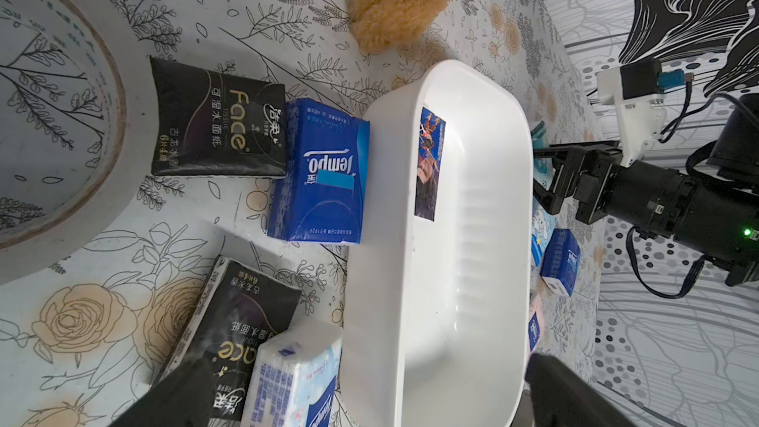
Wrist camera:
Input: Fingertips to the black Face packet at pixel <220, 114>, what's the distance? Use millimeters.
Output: The black Face packet at pixel <220, 114> is 120 millimeters away.
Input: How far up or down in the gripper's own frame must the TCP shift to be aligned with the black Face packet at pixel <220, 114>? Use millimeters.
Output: The TCP, moving up or down in the tool frame to center on the black Face packet at pixel <220, 114>, needs to go 41 millimeters up.
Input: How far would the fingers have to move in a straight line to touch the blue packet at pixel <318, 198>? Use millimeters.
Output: 104 millimeters away.
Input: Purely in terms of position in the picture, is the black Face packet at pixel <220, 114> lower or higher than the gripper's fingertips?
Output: The black Face packet at pixel <220, 114> is higher in the picture.
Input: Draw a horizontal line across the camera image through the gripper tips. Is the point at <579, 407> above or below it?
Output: The point at <579, 407> appears below the gripper tips in the camera image.
